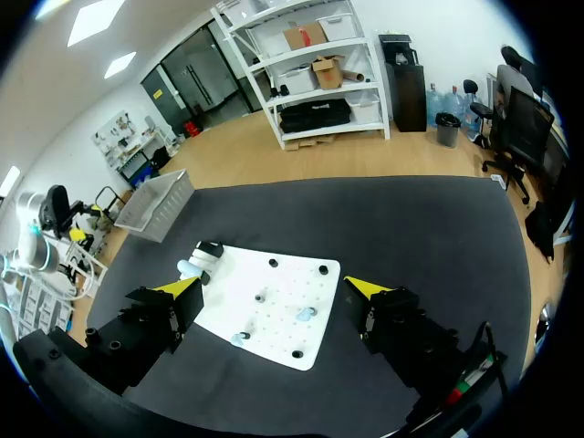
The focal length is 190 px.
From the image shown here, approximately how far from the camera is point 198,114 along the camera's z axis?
366.3 centimetres

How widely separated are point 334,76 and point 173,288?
1.667 m

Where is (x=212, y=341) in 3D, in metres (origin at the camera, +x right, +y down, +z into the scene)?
(-0.108, 0.206, 0.245)

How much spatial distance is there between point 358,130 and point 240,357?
6.243 ft

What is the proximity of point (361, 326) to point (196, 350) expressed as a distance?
299 millimetres

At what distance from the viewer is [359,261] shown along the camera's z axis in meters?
0.256

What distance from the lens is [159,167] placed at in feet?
11.437

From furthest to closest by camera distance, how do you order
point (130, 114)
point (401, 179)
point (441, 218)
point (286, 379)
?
point (130, 114) > point (401, 179) > point (441, 218) > point (286, 379)

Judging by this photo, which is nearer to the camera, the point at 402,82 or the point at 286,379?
the point at 286,379

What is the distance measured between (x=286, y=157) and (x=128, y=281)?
1.759 metres

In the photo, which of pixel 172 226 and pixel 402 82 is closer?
pixel 172 226

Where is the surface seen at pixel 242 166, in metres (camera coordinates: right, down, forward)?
(-0.424, -0.527, 2.123)

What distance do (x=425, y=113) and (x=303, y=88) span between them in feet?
3.926

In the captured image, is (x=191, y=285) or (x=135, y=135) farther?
(x=135, y=135)

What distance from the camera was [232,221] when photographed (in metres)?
0.414

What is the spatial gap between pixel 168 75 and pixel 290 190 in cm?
458.4

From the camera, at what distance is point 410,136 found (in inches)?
57.02

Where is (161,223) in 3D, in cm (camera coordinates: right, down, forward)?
(-33.4, 2.9, 47.2)

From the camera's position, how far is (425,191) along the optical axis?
27.6 centimetres

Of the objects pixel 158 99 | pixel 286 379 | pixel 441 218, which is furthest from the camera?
pixel 158 99

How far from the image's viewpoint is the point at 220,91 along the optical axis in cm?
318.2

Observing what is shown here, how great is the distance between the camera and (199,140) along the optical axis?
367.7cm

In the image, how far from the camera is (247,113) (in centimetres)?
352.3
